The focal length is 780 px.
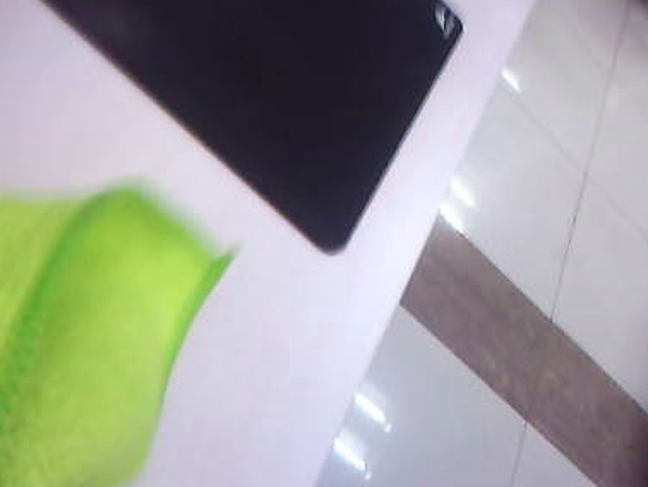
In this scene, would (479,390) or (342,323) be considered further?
(479,390)

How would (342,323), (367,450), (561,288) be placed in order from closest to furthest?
(342,323) → (367,450) → (561,288)

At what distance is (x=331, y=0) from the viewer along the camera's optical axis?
1.891 feet

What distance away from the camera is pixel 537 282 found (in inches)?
73.35

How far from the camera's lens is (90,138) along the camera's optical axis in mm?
408

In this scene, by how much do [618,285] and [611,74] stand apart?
888 millimetres

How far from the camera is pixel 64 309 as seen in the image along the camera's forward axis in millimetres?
338

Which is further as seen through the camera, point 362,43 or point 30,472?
point 362,43

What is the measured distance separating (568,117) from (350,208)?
1.970 m

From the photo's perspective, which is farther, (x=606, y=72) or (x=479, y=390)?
(x=606, y=72)

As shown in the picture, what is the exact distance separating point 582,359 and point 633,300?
1.151ft

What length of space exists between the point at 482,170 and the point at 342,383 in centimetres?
155.3

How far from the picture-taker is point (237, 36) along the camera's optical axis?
1.642 ft

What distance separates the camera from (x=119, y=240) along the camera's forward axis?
378mm

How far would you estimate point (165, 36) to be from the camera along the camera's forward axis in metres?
0.464

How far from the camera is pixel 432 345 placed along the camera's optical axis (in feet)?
5.096

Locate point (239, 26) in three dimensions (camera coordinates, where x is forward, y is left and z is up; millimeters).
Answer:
(505, 55, 142)

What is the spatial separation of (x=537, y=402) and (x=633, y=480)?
0.319 metres

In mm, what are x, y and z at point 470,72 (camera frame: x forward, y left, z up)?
(655, -125, 146)

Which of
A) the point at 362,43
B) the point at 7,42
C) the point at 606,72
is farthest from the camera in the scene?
the point at 606,72

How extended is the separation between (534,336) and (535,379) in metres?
0.105

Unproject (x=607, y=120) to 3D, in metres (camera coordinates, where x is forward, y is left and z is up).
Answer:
(2.437, -0.905, 0.391)

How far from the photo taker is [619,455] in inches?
69.51
